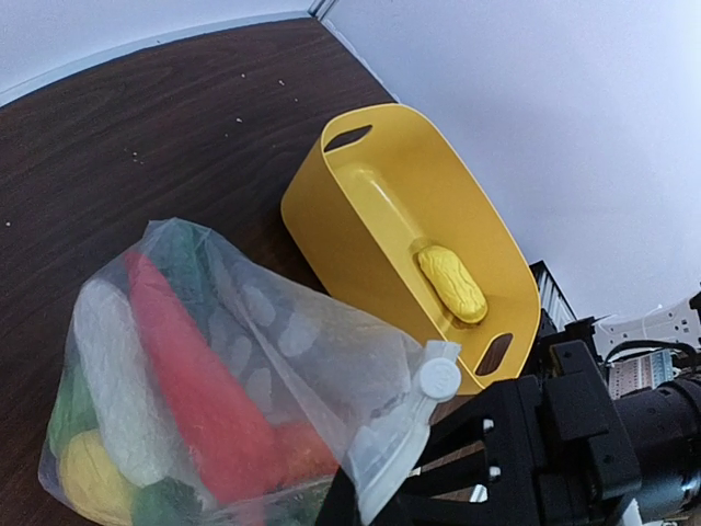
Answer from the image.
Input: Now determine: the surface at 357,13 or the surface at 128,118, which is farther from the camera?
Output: The surface at 357,13
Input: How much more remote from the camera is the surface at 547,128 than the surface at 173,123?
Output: 21.7cm
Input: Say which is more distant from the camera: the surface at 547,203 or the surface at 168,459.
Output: The surface at 547,203
